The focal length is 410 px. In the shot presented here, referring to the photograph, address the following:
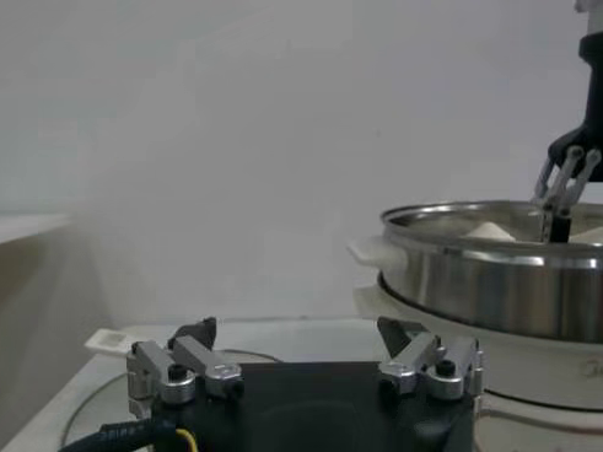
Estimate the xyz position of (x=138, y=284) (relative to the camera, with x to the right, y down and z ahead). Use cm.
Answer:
(-30.0, 10.7, 72.1)

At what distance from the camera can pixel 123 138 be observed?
67.3 centimetres

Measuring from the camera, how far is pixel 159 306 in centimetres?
73.0

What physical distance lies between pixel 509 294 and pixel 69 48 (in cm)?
72.0

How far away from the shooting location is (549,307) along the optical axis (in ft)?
1.003

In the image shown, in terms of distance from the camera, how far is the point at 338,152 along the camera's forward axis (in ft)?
2.267

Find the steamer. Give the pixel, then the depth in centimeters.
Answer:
(521,289), 31.2 centimeters

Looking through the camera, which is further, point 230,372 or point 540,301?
point 540,301

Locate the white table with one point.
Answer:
(286, 333)

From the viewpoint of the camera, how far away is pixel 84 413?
0.450 m

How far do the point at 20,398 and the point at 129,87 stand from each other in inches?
25.13

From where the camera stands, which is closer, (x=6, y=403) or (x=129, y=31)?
(x=129, y=31)

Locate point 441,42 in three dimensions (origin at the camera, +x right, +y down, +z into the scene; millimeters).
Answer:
(222, -292, 665)

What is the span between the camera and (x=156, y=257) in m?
0.713

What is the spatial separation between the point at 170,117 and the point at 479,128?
1.692ft

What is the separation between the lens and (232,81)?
66.4cm

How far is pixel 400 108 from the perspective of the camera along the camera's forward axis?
0.682 m

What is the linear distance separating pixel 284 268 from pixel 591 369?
0.485 metres

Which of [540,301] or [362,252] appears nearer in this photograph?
[540,301]
